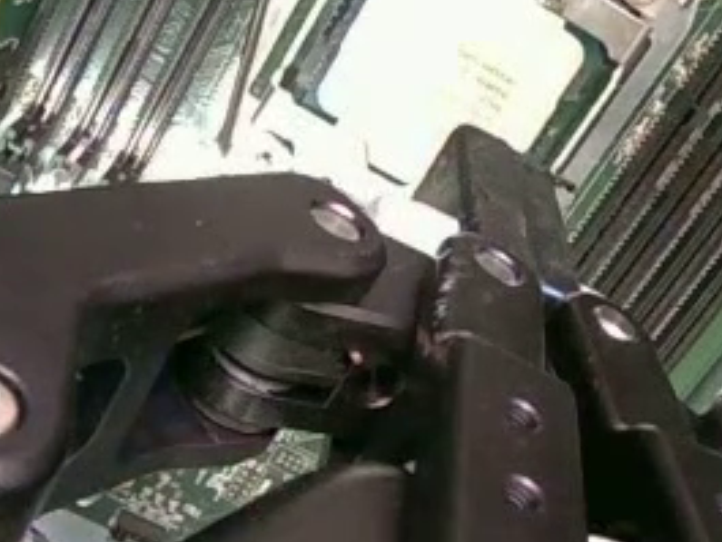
[request] Is the spot at pixel (679, 407) nearer to the point the photo was taken from than the cpu @ (456, 44)? True or false?
[reply] True
[request] What's the spatial distance between the cpu @ (456, 44) and the spot at pixel (687, 418)? A rough figure will do. Tell me briefly.
[reply] About 0.11 m.
[request] Tell which is farther away: the spot at pixel (246, 178) or the spot at pixel (104, 162). Tell me briefly.
[reply] Farther: the spot at pixel (104, 162)
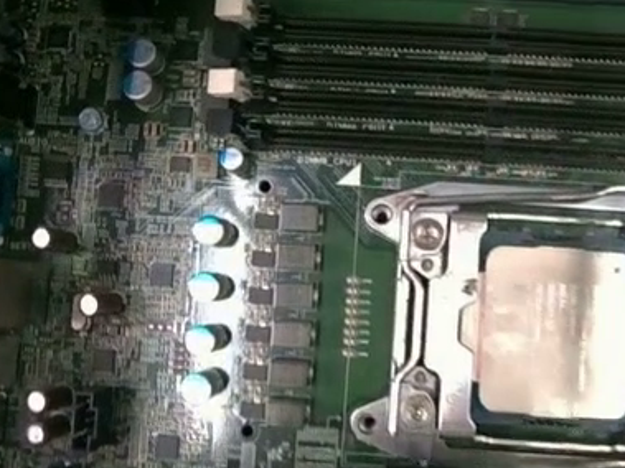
[request] Is the spot at pixel (46, 55) nearer to the point the photo was taken from than the spot at pixel (515, 429)? True or false?
[reply] False
[request] What's the spatial distance between the cpu @ (558, 335) and the spot at pixel (46, 55)? A rough figure will do. Tell me briefly.
[reply] About 0.16 m.
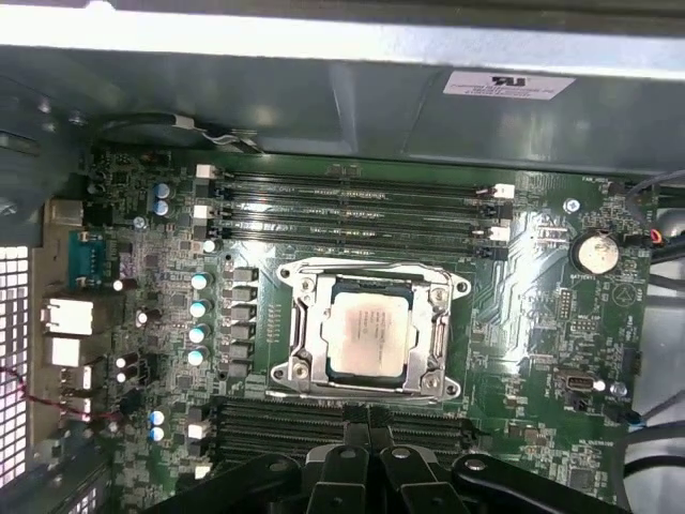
[request] What's the spatial distance between the spot at pixel (134, 146) and the green motherboard @ (524, 311)? A rough figure will do. Tell me briefly.
[reply] About 0.23 m.
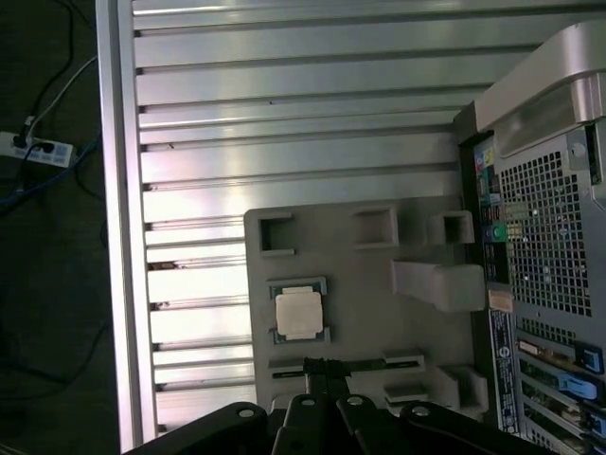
[request] What's the spatial distance between the cpu @ (300, 311) and the spot at pixel (421, 131)? A rough figure will do. Tell me briefly.
[reply] About 0.22 m.
